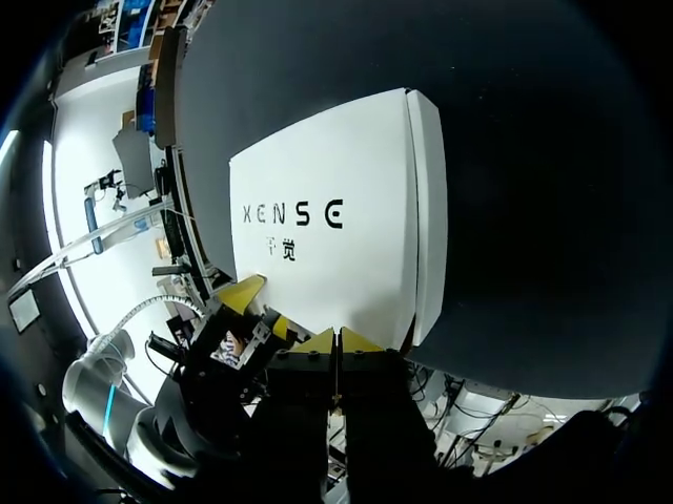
Depth to the surface at x=290, y=366, please. [millimetres] Just the number. 71
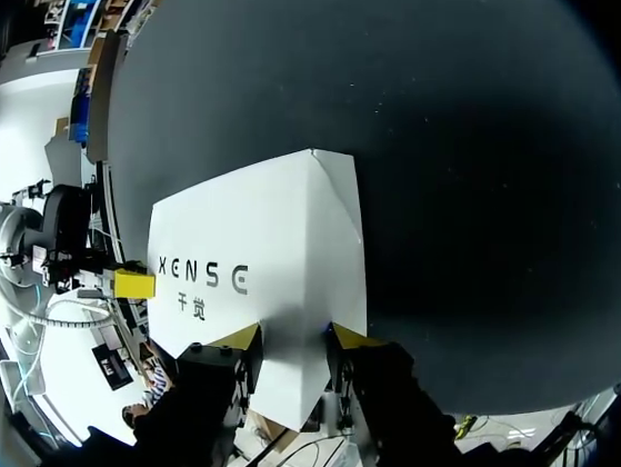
Depth to the surface at x=233, y=166, please. [millimetres] Just the number. 186
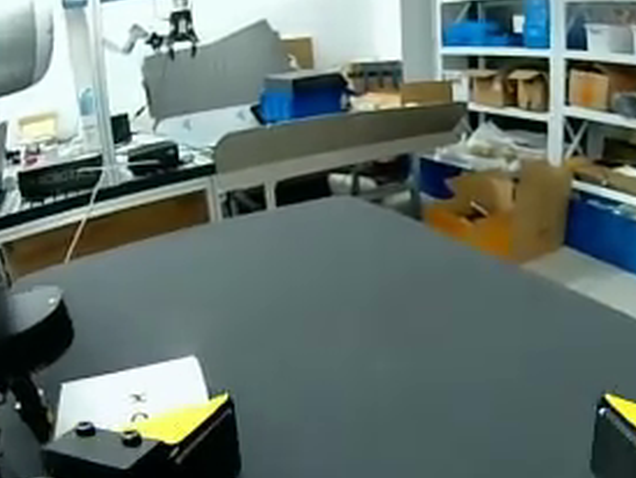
Depth to the surface at x=235, y=75, please. [millimetres] Just the number. 3155
